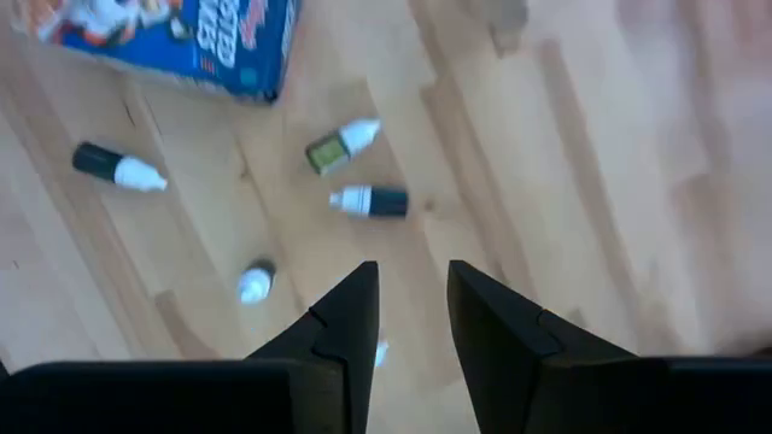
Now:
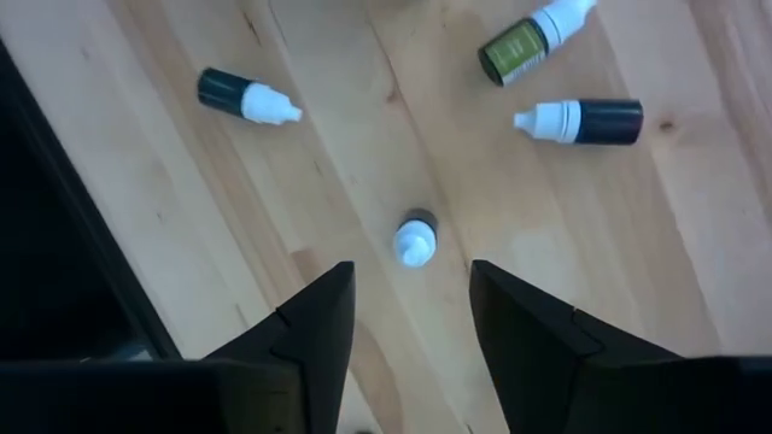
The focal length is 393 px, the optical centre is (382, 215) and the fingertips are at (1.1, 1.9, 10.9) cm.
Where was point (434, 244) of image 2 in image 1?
[268, 286]
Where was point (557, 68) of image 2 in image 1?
[358, 165]
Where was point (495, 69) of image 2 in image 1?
[314, 163]
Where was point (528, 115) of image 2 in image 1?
[338, 195]
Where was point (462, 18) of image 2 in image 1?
[296, 126]
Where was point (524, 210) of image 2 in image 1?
[339, 260]
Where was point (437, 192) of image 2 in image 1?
[276, 246]
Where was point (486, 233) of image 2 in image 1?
[312, 277]
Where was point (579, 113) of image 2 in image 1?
[370, 196]
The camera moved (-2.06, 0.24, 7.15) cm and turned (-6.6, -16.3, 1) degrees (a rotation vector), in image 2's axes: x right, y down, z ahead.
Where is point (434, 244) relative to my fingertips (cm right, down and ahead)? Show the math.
Match in image 1: (268, 286)
Lens distortion: small
Corrected for the turn = (268, 286) rotated by (6.6, 16.3, -1) degrees = (384, 239)
Shift in x = 384 − 434 = -50 px
Pixels from centre = 384 − 382 = 2 px
Depth = (focal length × move right − pixels from centre × move ahead) ÷ shift = (393 × (-2.06) − 2 × 7.15) ÷ (-50) = (-809.58 − 14.3) ÷ (-50) = -823.88 ÷ (-50) = 16.5 cm
Right of the camera = (x − centre x) × depth ÷ focal length = (434 − 382) × 16.5 ÷ 393 = 2.2 cm
Down from the camera = (y − centre y) × depth ÷ focal length = (244 − 215) × 16.5 ÷ 393 = 1.2 cm
Offset = (right, down, depth) − fingertips = (2.2, 1.2, 16.5) − (1.1, 1.9, 10.9) = (1.1, -0.7, 5.6) cm
Would the fingertips close on that exact spot? no
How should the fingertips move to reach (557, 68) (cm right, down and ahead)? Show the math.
Match in image 1: (358, 165)
Lens distortion: small
Corrected for the turn = (358, 165) rotated by (6.6, 16.3, -1) degrees = (471, 115)
Shift in x = 471 − 557 = -86 px
Pixels from centre = 471 − 382 = 89 px
Depth = (focal length × move right − pixels from centre × move ahead) ÷ shift = (393 × (-2.06) − 89 × 7.15) ÷ (-86) = (-809.58 − 636.35) ÷ (-86) = -1445.93 ÷ (-86) = 16.8 cm
Right of the camera = (x − centre x) × depth ÷ focal length = (557 − 382) × 16.8 ÷ 393 = 7.5 cm
Down from the camera = (y − centre y) × depth ÷ focal length = (68 − 215) × 16.8 ÷ 393 = -6.3 cm
Offset = (right, down, depth) − fingertips = (7.5, -6.3, 16.8) − (1.1, 1.9, 10.9) = (6.4, -8.2, 5.9) cm
Would the fingertips close on that exact spot? no
